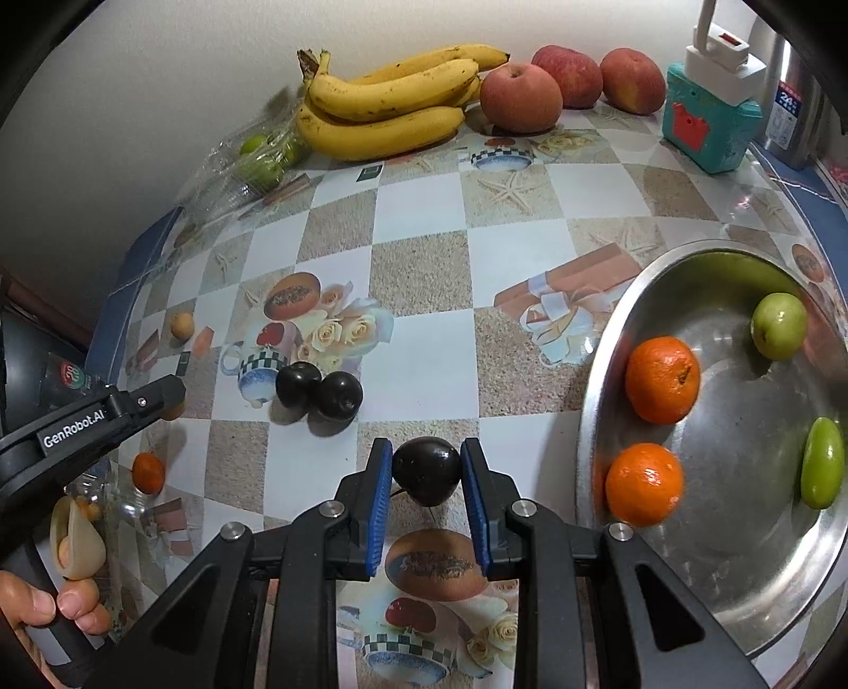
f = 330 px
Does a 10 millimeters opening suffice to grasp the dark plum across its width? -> nope
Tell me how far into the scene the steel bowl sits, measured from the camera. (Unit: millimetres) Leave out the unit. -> 120
